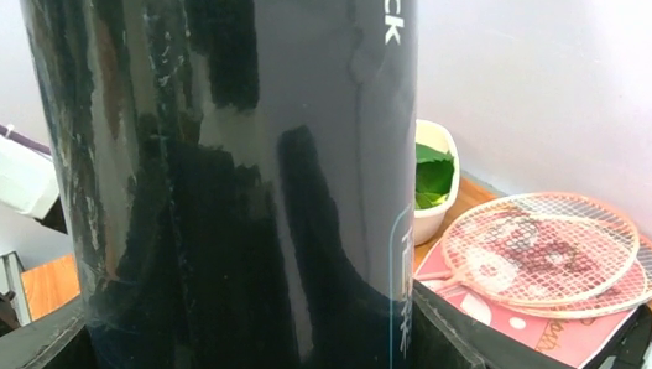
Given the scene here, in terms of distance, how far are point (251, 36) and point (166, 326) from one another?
0.045 metres

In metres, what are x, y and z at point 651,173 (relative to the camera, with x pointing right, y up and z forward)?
(0.392, 0.011, 0.696)

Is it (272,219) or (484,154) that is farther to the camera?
(484,154)

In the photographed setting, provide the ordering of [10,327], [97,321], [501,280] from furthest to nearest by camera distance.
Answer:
[501,280] > [10,327] > [97,321]

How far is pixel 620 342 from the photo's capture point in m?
0.595

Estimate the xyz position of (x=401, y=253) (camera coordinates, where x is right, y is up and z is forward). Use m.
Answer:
(0.013, -0.012, 0.094)

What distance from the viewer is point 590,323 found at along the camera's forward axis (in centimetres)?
61.3

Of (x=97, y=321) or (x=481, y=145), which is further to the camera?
(x=481, y=145)

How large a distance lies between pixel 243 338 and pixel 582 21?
744mm

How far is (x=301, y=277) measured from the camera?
0.261 ft

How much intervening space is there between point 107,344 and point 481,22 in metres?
0.840

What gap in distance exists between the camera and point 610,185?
2.448 ft

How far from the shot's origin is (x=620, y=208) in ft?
2.444

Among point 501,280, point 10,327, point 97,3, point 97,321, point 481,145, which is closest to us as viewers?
point 97,3

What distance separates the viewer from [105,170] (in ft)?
0.245

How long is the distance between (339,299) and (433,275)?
630 millimetres

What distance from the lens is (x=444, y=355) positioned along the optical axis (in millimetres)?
97

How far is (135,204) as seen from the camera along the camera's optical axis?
75 millimetres

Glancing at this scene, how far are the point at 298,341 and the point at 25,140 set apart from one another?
1.537 ft

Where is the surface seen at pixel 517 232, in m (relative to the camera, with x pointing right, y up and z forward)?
(0.258, -0.066, 0.755)

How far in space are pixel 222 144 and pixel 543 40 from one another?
0.777m

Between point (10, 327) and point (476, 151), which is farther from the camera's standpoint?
point (476, 151)

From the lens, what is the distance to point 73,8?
69 millimetres
